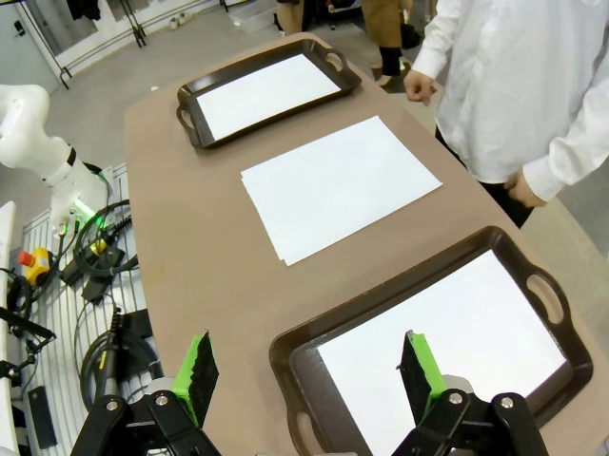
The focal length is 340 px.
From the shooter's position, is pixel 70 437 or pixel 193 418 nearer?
pixel 193 418

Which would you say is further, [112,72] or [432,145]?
[112,72]

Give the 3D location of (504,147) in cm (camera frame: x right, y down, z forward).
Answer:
(40.2, -17.8, 59.5)

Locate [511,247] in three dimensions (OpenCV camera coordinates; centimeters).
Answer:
(30.8, 1.7, 45.0)

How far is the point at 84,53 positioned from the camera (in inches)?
121.82

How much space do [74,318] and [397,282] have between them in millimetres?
738

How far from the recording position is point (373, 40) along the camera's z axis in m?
1.82

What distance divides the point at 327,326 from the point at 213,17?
12.717 feet

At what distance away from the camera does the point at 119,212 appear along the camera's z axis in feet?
2.70

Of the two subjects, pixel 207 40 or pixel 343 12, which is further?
pixel 207 40

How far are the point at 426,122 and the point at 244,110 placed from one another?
1.47 m

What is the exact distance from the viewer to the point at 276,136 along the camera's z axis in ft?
2.21

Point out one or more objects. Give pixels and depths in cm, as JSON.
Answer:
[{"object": "tray", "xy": [286, 354], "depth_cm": 43.8}, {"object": "red stop button", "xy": [29, 261], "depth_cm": 69.4}]

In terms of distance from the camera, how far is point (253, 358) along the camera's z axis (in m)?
0.45

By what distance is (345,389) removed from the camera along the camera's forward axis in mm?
410

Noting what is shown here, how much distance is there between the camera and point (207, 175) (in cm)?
64.8

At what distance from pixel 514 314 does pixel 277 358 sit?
1.105 feet

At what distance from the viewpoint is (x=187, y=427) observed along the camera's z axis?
0.08m
